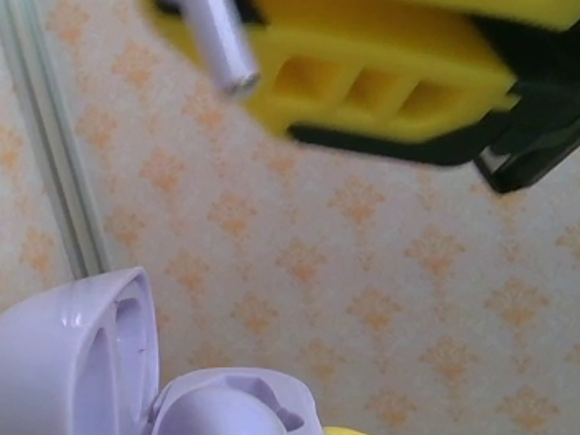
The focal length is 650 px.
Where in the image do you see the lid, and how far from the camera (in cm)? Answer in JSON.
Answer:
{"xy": [56, 429], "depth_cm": 5.3}

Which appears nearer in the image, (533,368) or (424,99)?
(424,99)

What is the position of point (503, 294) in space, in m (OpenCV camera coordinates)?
(0.211, 0.077, 0.669)

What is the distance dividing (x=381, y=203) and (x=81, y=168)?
1.156 feet

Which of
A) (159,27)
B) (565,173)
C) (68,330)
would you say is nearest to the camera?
(68,330)

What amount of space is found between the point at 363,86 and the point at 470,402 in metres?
0.670

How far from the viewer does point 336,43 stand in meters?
0.100

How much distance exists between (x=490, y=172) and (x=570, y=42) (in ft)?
0.132

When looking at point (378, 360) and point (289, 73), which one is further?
point (378, 360)

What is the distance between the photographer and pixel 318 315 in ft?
2.413

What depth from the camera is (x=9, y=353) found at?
5.9cm

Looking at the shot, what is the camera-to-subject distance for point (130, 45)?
692mm

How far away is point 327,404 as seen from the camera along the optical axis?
0.771m

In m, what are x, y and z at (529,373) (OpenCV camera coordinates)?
(0.244, 0.160, 0.687)

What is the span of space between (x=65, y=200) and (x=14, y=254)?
0.093 meters

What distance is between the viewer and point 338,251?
704 mm

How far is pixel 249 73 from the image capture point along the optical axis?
0.257 ft

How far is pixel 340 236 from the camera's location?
697 mm
